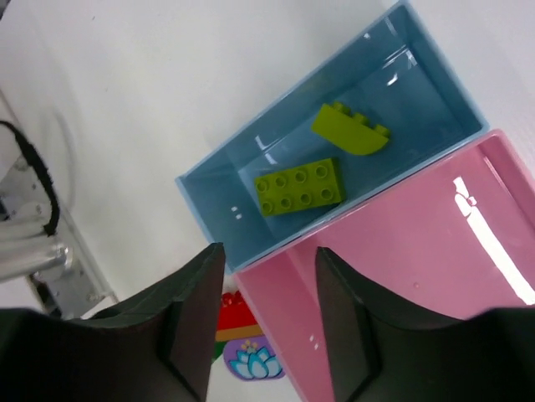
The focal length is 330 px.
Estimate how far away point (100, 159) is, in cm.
35.0
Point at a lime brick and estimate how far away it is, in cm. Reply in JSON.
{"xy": [313, 184], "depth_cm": 23.8}
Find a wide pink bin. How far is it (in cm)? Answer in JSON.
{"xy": [446, 238], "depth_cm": 22.3}
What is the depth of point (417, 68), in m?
0.214
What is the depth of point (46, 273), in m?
0.396
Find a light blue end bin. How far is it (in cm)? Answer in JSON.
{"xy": [390, 74], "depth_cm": 22.1}
